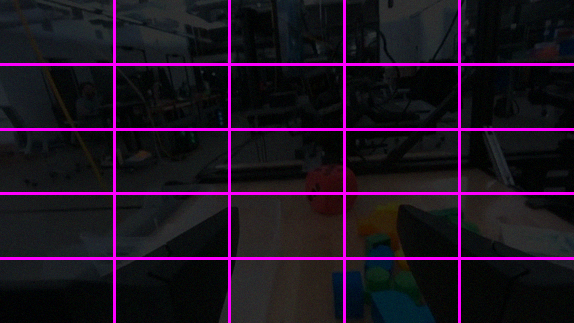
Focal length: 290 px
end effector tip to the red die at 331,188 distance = 17.4 inches
